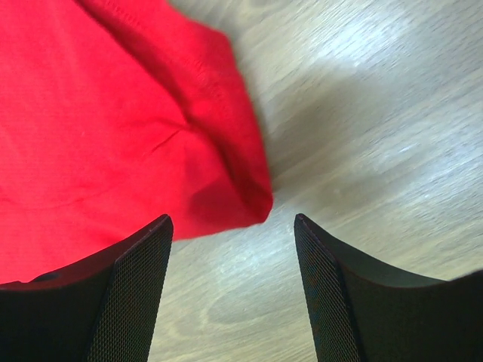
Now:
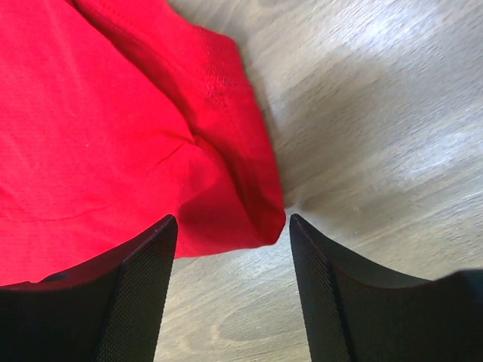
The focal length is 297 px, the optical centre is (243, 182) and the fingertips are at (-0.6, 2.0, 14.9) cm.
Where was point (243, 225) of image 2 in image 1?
[235, 207]
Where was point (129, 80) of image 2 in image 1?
[127, 70]
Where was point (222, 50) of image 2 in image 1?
[216, 44]
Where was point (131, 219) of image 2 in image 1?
[127, 204]
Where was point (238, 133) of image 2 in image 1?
[230, 121]
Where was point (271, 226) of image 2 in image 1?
[260, 208]
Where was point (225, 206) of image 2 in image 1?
[218, 189]
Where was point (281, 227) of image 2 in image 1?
[269, 208]
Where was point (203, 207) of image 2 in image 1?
[197, 190]
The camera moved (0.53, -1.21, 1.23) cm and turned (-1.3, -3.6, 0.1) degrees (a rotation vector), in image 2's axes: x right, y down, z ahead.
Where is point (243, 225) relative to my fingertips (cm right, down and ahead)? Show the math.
Match in image 1: (235, 207)
Lens distortion: small
Corrected for the turn = (235, 207) rotated by (1.3, 3.6, -0.1) degrees = (254, 200)
Shift in y = 200 - 225 = -25 px
Pixels from centre = 200 - 182 = 18 px
Depth = (focal length · move down - pixels from centre · move ahead) / shift = (297 · (-1.21) - 18 · 1.23) / (-25) = (-359.37 - 22.14) / (-25) = -381.51 / (-25) = 15.3 cm
Right of the camera = (x - centre x) · depth / focal length = (243 - 243) · 15.3 / 297 = 0.0 cm
Down from the camera = (y - centre y) · depth / focal length = (225 - 182) · 15.3 / 297 = 2.2 cm
From the fingertips = (right, down, depth) - fingertips = (0.0, 2.2, 15.3) - (-0.6, 2.0, 14.9) = (0.6, 0.2, 0.4) cm
Between the fingers? yes
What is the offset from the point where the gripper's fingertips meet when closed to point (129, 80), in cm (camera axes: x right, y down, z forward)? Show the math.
Match in image 1: (127, 70)
Lens distortion: small
Corrected for the turn = (127, 70) rotated by (1.3, 3.6, -0.1) degrees = (147, 65)
Shift in x = 147 - 129 = 18 px
Pixels from centre = 147 - 243 = -96 px
Depth = (focal length · move right - pixels from centre · move ahead) / shift = (297 · 0.53 - (-96) · 1.23) / 18 = (157.41 - (-118.08)) / 18 = 275.49 / 18 = 15.3 cm
Right of the camera = (x - centre x) · depth / focal length = (129 - 243) · 15.3 / 297 = -5.9 cm
Down from the camera = (y - centre y) · depth / focal length = (80 - 182) · 15.3 / 297 = -5.3 cm
From the fingertips = (right, down, depth) - fingertips = (-5.9, -5.3, 15.3) - (-0.6, 2.0, 14.9) = (-5.3, -7.3, 0.4) cm
Between the fingers? no
